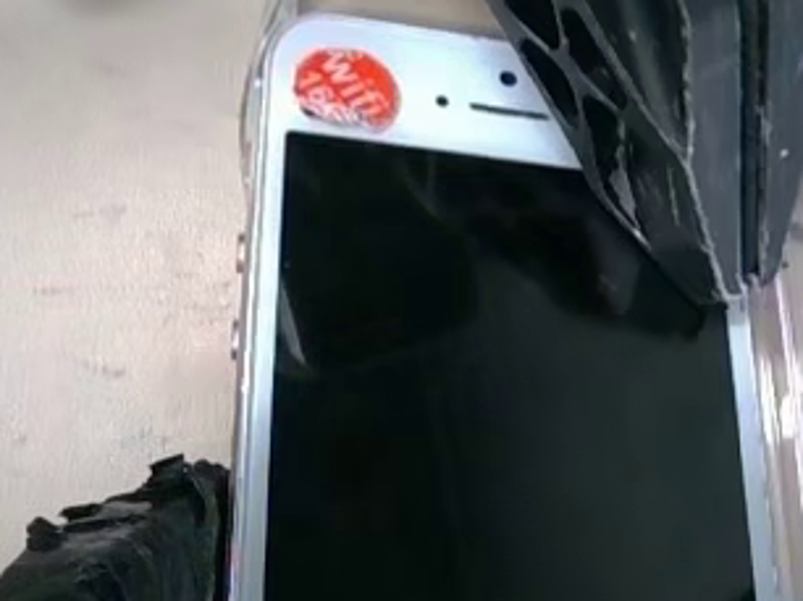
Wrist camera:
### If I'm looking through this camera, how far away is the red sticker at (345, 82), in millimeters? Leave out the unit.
118

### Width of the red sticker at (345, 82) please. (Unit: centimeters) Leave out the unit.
1.2

